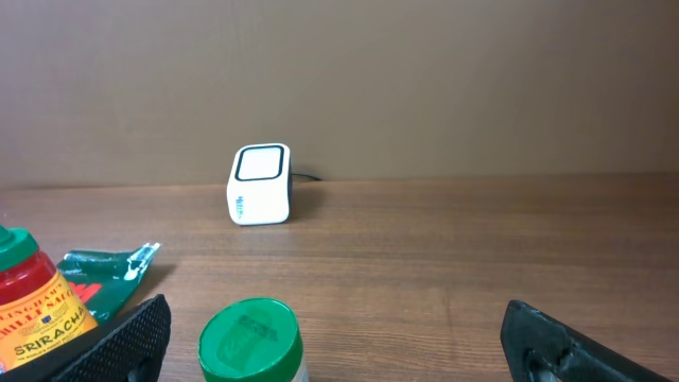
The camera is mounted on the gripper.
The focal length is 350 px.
**Next: pixel column 490, row 285 or pixel column 484, row 178, which is closer to the camera? Answer in a sentence.**
Looking at pixel column 490, row 285 and pixel column 484, row 178, what sits nearer the lens is pixel column 490, row 285.

**Am I right that pixel column 421, row 58 is closer to the camera than pixel column 256, row 264, or not?**
Nope.

**Estimate depth: pixel column 626, row 101. Use centimetres. Answer in a sentence.**
Along the camera's viewing axis, pixel column 626, row 101 is 53.5 centimetres out.

**Camera-to-pixel column 653, row 248 range (centimetres)? Answer in a sentence.**
Pixel column 653, row 248 sits 40.1 centimetres from the camera.

**I'd like the distance from the camera to pixel column 88, row 230. Use centimetres. Answer in a sentence.**
From the lens, pixel column 88, row 230 is about 54.0 centimetres away.

**How far from pixel column 88, row 230 is pixel column 490, row 285 (centimetres)? Answer in a sentence.**
The distance of pixel column 490, row 285 from pixel column 88, row 230 is about 58.4 centimetres.

